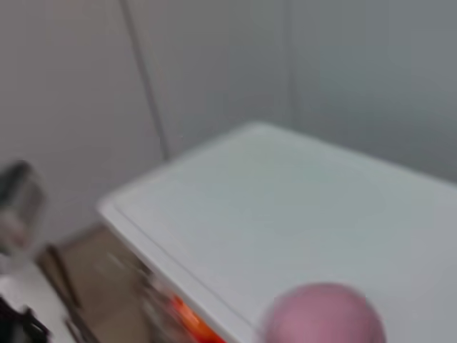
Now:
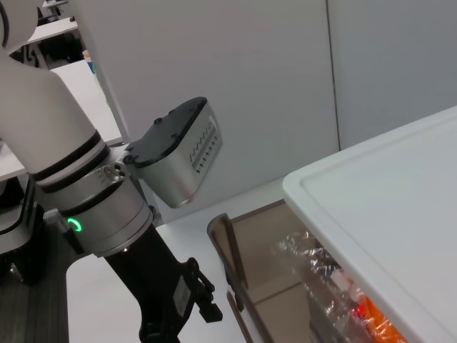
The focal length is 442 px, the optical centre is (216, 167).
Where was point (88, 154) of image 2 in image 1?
out of view
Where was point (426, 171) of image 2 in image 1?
[209, 178]
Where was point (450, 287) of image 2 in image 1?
[221, 259]
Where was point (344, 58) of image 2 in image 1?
[157, 94]
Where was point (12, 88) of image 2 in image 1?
out of view
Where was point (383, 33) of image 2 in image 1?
[186, 72]
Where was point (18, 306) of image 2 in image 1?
out of view
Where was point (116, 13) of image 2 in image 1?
out of view
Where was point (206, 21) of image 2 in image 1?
[19, 64]
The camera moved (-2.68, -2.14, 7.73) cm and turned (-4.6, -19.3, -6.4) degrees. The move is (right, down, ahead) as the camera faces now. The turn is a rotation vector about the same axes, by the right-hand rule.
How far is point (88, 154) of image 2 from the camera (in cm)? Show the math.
Same point in image 1: out of view, so can't triangulate
Estimated depth ~ 32.6 cm
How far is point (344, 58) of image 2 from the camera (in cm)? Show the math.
Same point in image 1: (157, 94)
Lens distortion: small
Without the rotation = (157, 94) rotated by (4.6, 19.3, 6.4) degrees = (319, 57)
Shift in x = 319 - 344 = -25 px
Pixels from centre = 319 - 216 = 103 px
Depth = (focal length * move right - pixels from centre * move ahead) / shift = (442 * (-2.68) - 103 * 7.73) / (-25) = (-1184.56 - 796.19) / (-25) = -1980.75 / (-25) = 79.2 cm
